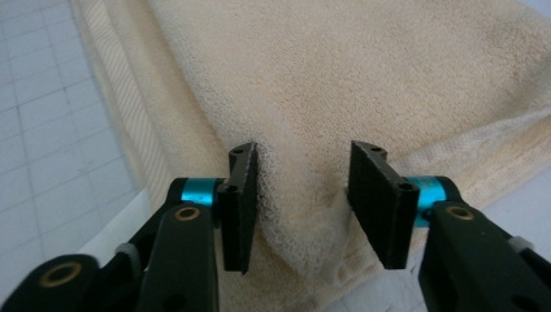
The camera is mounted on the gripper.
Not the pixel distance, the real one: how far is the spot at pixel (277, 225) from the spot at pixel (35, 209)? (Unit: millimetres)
106 millimetres

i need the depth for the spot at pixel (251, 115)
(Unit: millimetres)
125 millimetres

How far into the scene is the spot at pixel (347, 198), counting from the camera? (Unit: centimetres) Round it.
10 centimetres

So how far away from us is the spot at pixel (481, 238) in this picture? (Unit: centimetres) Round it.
6 centimetres

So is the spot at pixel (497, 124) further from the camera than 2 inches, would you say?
yes

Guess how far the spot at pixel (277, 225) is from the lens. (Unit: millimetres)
95 millimetres

